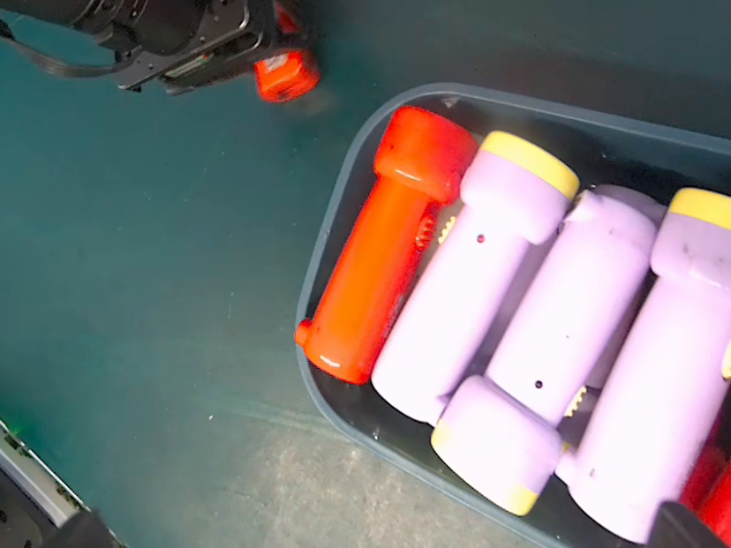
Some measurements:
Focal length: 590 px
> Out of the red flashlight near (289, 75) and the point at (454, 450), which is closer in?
point at (454, 450)
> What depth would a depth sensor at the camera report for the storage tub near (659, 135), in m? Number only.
0.244
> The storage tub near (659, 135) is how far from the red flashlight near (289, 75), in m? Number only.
0.220
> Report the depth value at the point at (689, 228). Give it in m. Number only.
0.222
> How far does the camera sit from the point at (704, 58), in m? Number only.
0.299
